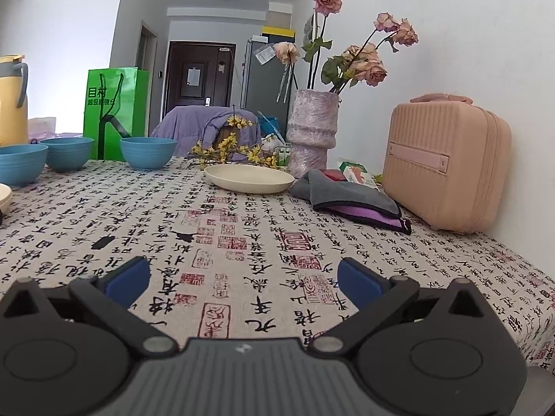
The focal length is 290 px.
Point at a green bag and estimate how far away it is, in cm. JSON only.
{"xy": [117, 93], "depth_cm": 73.3}
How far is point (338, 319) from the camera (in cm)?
22.0
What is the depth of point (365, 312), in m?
0.066
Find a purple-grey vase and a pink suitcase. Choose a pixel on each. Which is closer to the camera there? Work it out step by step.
Purple-grey vase: at (312, 127), depth ≈ 72.1 cm
Pink suitcase: at (448, 148), depth ≈ 39.9 cm
Depths: 39.9 < 72.1
Answer: pink suitcase
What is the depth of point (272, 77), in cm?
315.4
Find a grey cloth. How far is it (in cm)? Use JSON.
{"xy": [324, 192], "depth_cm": 49.7}
